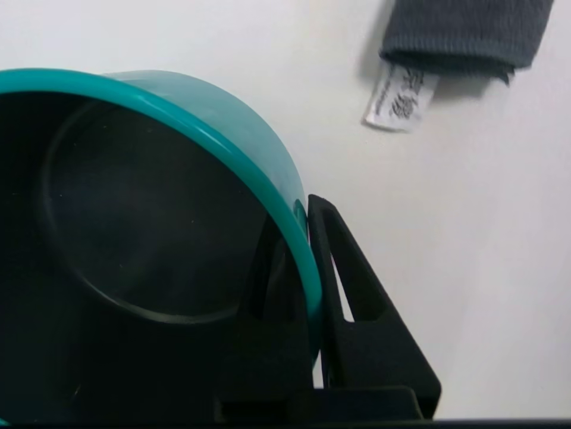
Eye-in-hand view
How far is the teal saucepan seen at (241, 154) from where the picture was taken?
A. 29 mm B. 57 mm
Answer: B. 57 mm
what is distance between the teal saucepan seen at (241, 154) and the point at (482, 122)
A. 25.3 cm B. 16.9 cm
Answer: B. 16.9 cm
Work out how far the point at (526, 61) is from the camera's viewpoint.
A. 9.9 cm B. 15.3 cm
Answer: B. 15.3 cm
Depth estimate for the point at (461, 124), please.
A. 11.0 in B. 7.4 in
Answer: B. 7.4 in
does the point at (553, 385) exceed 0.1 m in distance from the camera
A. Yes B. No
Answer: A. Yes
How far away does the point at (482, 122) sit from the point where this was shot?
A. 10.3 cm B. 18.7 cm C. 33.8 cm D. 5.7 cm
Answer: B. 18.7 cm
